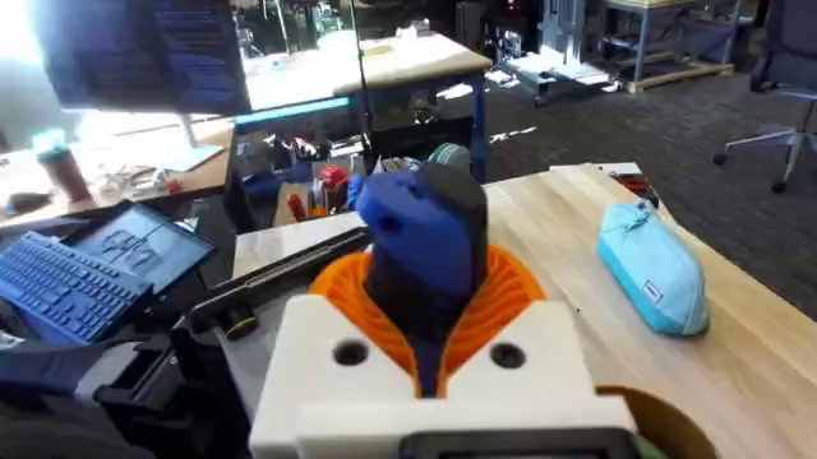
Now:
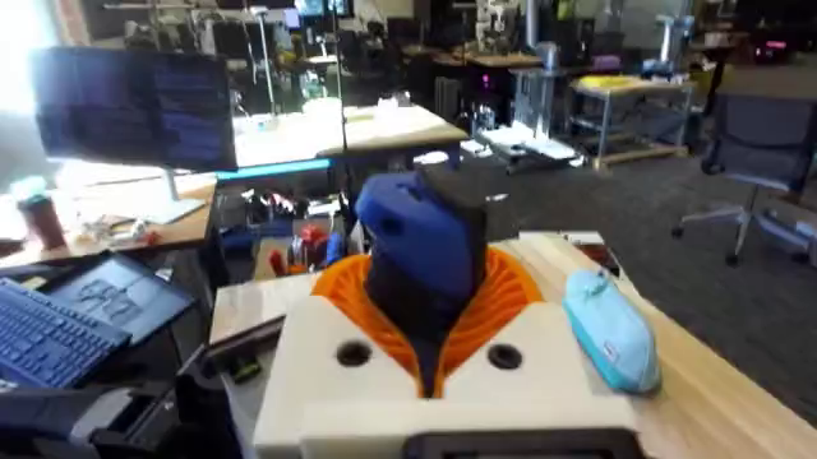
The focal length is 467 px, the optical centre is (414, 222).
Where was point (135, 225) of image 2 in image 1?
[156, 174]
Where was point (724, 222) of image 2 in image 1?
[773, 146]
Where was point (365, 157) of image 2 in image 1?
[385, 93]
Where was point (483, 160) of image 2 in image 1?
[509, 90]
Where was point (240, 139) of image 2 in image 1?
[254, 80]
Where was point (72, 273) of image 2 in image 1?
[93, 225]
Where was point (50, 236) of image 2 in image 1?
[74, 189]
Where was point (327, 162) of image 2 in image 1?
[346, 100]
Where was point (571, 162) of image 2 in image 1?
[604, 88]
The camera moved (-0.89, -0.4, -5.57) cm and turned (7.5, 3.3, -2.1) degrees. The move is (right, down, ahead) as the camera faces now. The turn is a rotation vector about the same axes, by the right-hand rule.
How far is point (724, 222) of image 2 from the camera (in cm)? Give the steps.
Same point in image 1: (773, 146)
Lens distortion: small
With the camera's turn undone = (773, 146) rotated by (-7.5, -3.3, 2.1) degrees = (730, 222)
Parallax in x = 730 - 724 = 6 px, too small to triangulate
Estimated depth: about 291.2 cm
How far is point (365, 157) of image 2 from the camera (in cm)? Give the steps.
Same point in image 1: (385, 93)
Lens distortion: small
With the camera's turn undone = (385, 93) rotated by (-7.5, -3.3, 2.1) degrees = (363, 155)
Parallax in x = 363 - 365 = -2 px, too small to triangulate
Estimated depth: about 249.2 cm
